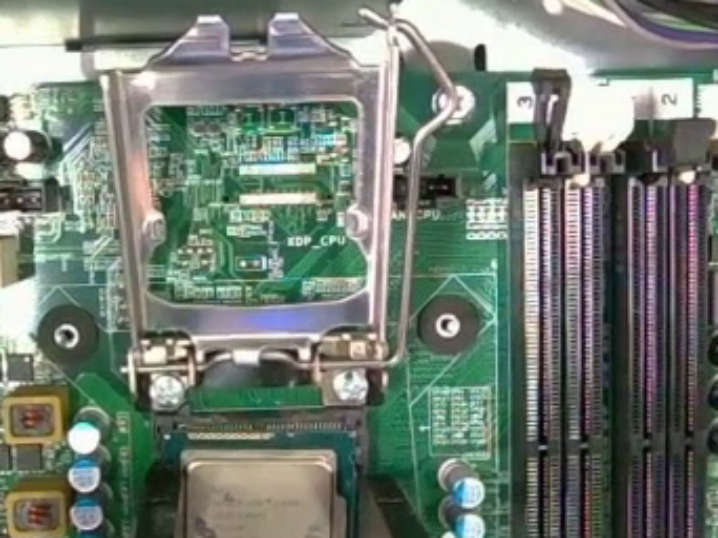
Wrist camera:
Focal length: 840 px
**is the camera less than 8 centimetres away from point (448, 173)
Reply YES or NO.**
NO

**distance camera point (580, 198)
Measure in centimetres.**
It's about 16.7 centimetres away.

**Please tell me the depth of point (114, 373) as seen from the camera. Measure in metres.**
Its depth is about 0.160 metres.

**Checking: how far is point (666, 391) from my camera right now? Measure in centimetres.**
Close to 17.1 centimetres.

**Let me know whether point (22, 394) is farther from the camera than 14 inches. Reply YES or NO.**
NO

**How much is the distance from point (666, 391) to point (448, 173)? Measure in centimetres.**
My estimate is 6.1 centimetres.

